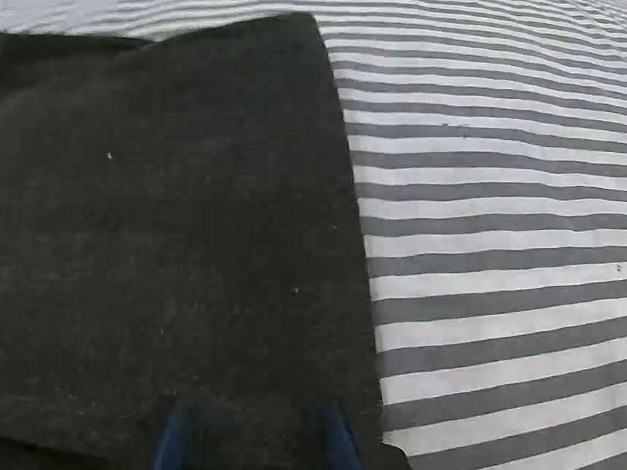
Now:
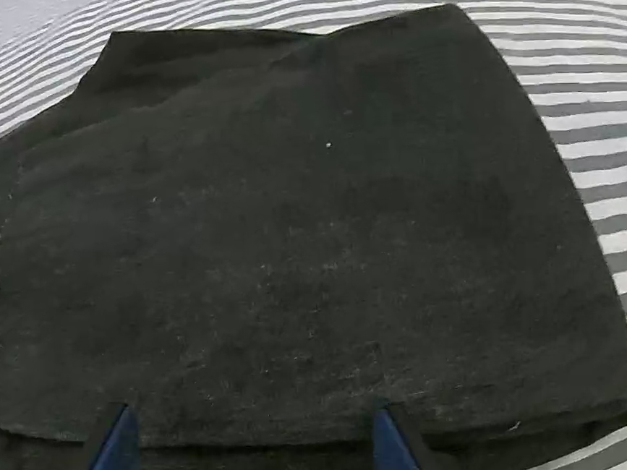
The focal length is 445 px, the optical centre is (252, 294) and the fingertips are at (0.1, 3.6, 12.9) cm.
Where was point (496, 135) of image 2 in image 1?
[287, 149]
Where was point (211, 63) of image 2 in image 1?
[56, 68]
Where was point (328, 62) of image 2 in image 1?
[150, 70]
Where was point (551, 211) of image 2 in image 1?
[317, 237]
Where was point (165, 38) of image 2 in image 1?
[31, 42]
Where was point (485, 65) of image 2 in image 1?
[307, 76]
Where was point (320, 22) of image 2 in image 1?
[177, 30]
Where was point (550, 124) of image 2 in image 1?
[380, 145]
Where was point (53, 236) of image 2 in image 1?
out of view
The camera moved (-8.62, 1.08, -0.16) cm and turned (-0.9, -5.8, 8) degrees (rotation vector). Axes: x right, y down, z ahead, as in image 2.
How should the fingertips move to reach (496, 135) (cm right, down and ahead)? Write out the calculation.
Same point in image 1: (287, 149)
Lens distortion: too large to triangulate
Estimated depth: about 17.2 cm
Right of the camera: about 11.2 cm
Down from the camera: about -7.3 cm
From the fingertips = (right, down, depth) - fingertips = (11.2, -7.3, 17.2) - (0.1, 3.6, 12.9) = (11.1, -10.9, 4.3) cm
Would closing now pinch that exact spot? no
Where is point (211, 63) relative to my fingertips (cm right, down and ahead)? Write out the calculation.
Same point in image 1: (56, 68)
Lens distortion: too large to triangulate
Estimated depth: about 23.1 cm
Right of the camera: about -2.4 cm
Down from the camera: about -13.3 cm
From the fingertips = (right, down, depth) - fingertips = (-2.4, -13.3, 23.1) - (0.1, 3.6, 12.9) = (-2.5, -16.9, 10.2) cm
Would closing now pinch that exact spot? no
